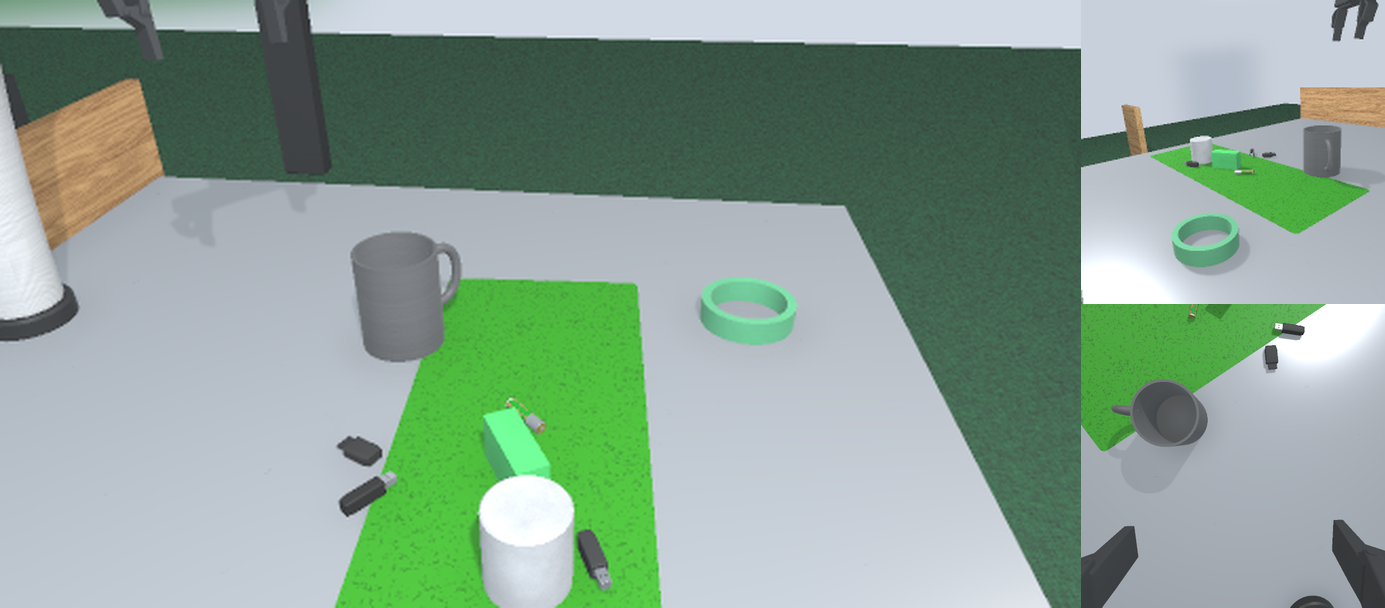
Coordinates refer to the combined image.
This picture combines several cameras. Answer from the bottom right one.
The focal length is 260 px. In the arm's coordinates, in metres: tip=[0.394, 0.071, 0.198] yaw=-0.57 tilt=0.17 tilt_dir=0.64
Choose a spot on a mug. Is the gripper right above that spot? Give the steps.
Mug: at (1166, 413)
Where the gripper would land: (1235, 472)
Error right in the image ≈ -0.102 m
Error up in the image ≈ 0.095 m
Image right, in the arm's axes = (cos(yaw), sin(yaw)) = (cos(-0.57), sin(-0.57)) = (0.842, -0.540)
Image up, in the arm's axes = (-sin(yaw), cos(yaw)) = (0.540, 0.842)
Move = error right × image right + error up × image up = -0.102 × (0.842, -0.540) + 0.095 × (0.540, 0.842) = (-0.035, 0.135) m
Target = tip + move = (0.394, 0.071) + (-0.035, 0.135) = (0.359, 0.206) m
Length of the move = √((-0.035)² + 0.135²) = 0.139 m
Lined up (within 0.02 m)? 0.139 ≥ 0.02, so no
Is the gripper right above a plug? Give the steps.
Plug: at (1271, 357)
Where the gripper would land: (1235, 472)
Error right in the image ≈ 0.060 m
Error up in the image ≈ 0.180 m
Image right, in the arm's axes = (cos(yaw), sin(yaw)) = (cos(-0.57), sin(-0.57)) = (0.842, -0.540)
Image up, in the arm's axes = (-sin(yaw), cos(yaw)) = (0.540, 0.842)
Move = error right × image right + error up × image up = 0.060 × (0.842, -0.540) + 0.180 × (0.540, 0.842) = (0.148, 0.119) m
Target = tip + move = (0.394, 0.071) + (0.148, 0.119) = (0.542, 0.190) m
Length of the move = √(0.148² + 0.119²) = 0.190 m
Lined up (within 0.02 m)? 0.190 ≥ 0.02, so no
